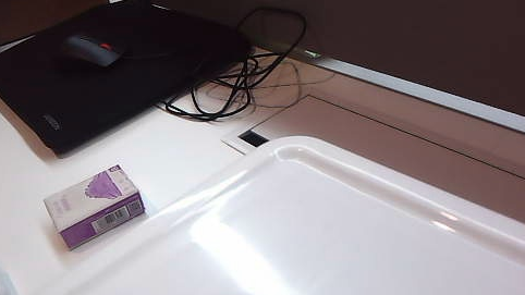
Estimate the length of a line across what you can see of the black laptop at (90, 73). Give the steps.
Real size ≈ 27.7 cm
Edge pixels: (14, 114), (195, 17)
Size in the image = √((195 - 14)² + (114 - 17)²) = 205 px
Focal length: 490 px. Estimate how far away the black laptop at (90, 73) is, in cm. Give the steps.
Depth = focal length · real size / size in the image = 490 · 27.7 / 205 = 66.2 cm
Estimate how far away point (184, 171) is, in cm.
46.5
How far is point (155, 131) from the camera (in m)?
0.533
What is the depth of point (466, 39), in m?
0.368
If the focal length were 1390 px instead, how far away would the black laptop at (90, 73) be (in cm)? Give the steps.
Depth = focal length · real size / size in the image = 1390 · 27.7 / 205 = 187.8 cm
